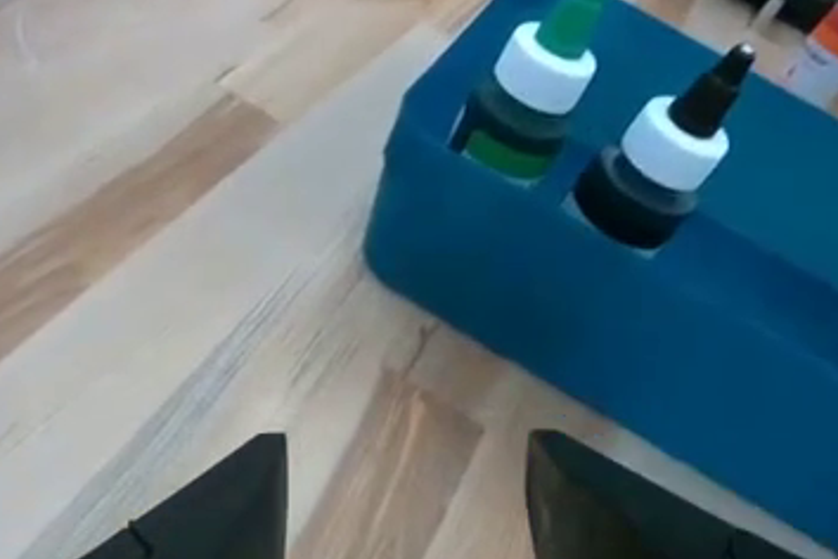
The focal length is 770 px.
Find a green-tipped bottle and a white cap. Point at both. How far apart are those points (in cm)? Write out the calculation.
Green-tipped bottle: at (514, 119), depth ≈ 23.0 cm
White cap: at (545, 79), depth ≈ 22.3 cm
Gap across the image ≈ 1.2 cm
Depth gap = 23.0 - 22.3 = 0.7 cm
Total distance = sqrt(gap across the image^2 + depth gap^2) = sqrt(1.2^2 + 0.7^2) = 1.4 cm
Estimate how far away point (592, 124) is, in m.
0.388
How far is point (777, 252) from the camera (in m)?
0.388
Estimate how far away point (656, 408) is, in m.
0.264
